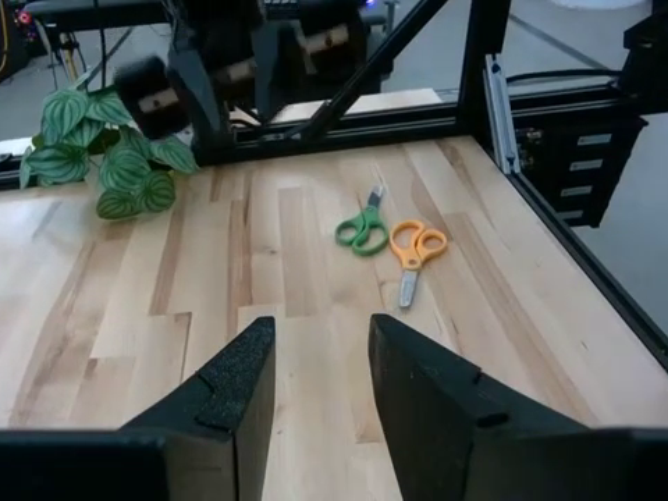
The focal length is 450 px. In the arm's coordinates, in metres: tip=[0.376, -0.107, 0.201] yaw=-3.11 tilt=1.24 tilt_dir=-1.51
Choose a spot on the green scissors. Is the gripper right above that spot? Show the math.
Green scissors: pixel (365, 221)
Where the gripper would land: below the image
Offset right in the image ≈ 0.060 m
Offset up in the image ≈ 0.329 m
Image right, in the arm's axes = (cos(yaw), sin(yaw)) = (cos(-3.11), sin(-3.11)) = (-1.000, -0.032)
Image up, in the arm's axes = (-sin(yaw), cos(yaw)) = (0.032, -1.000)
Move = offset right × image right + offset up × image up = 0.060 × (-1.000, -0.032) + 0.329 × (0.032, -1.000) = (-0.049, -0.331) m
New position = tip + move = (0.376, -0.107) + (-0.049, -0.331) = (0.327, -0.438) m
Distance to move = √((-0.049)² + (-0.331)²) = 0.335 m
Lined up (within 0.02 m)? 0.335 ≥ 0.02, so no
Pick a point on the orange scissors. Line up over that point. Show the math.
Orange scissors: pixel (426, 248)
Where the gripper would land: below the image
Offset right in the image ≈ 0.115 m
Offset up in the image ≈ 0.282 m
Image right, in the arm's axes = (cos(yaw), sin(yaw)) = (cos(-3.11), sin(-3.11)) = (-1.000, -0.032)
Image up, in the arm's axes = (-sin(yaw), cos(yaw)) = (0.032, -1.000)
Move = offset right × image right + offset up × image up = 0.115 × (-1.000, -0.032) + 0.282 × (0.032, -1.000) = (-0.106, -0.286) m
New position = tip + move = (0.376, -0.107) + (-0.106, -0.286) = (0.270, -0.393) m
Distance to move = √((-0.106)² + (-0.286)²) = 0.305 m
Already lined up (within 0.02 m)? 0.305 ≥ 0.02, so no
